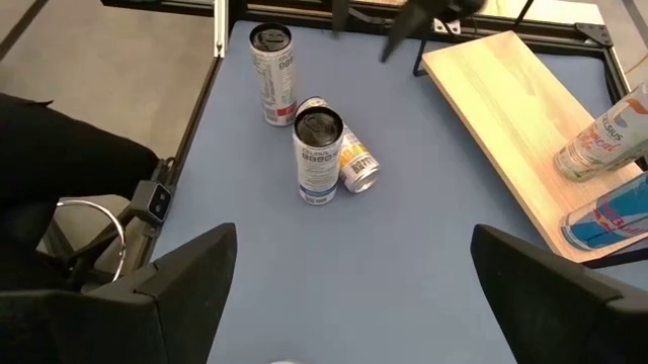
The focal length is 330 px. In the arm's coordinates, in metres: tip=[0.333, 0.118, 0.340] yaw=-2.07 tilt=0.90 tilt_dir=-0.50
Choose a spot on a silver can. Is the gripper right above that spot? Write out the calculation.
Silver can: at (318, 129)
Where the gripper would land: (336, 340)
Offset right in the picture: about -0.022 m
Offset up in the picture: about 0.191 m
Picture right, in the arm's axes = (cos(yaw), sin(yaw)) = (cos(-2.07), sin(-2.07)) = (-0.479, -0.878)
Picture up, in the arm's axes = (-sin(yaw), cos(yaw)) = (0.878, -0.479)
Move = offset right * picture right + offset up * picture up = -0.022 * (-0.479, -0.878) + 0.191 * (0.878, -0.479) = (0.178, -0.072) m
Goal = tip + move = (0.333, 0.118) + (0.178, -0.072) = (0.511, 0.046) m
Length of the move = sqrt(0.178^2 + (-0.072)^2) = 0.192 m
Lined up (within 0.02 m)? 0.192 >= 0.02, so no
